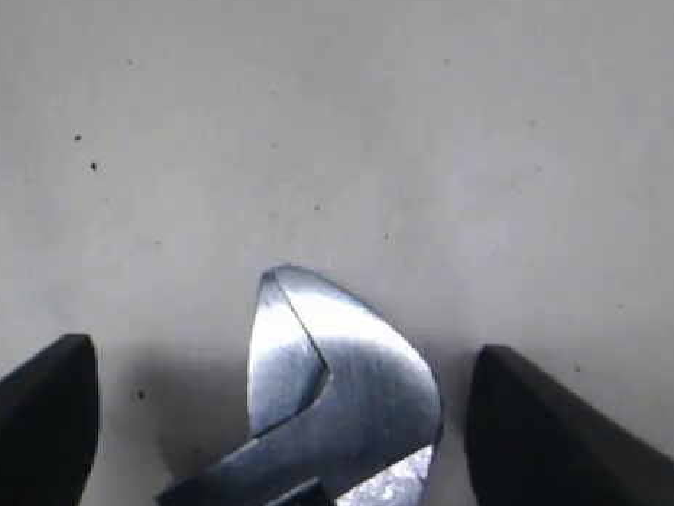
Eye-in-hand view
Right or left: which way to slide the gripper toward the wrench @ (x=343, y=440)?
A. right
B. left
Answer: A
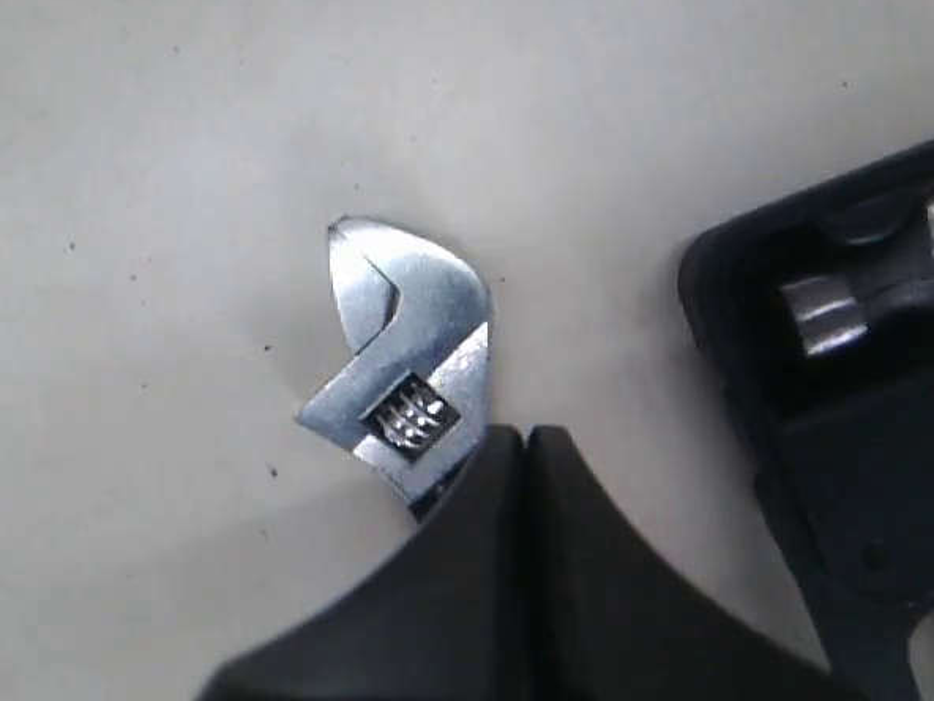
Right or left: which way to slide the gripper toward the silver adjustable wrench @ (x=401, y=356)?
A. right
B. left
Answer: B
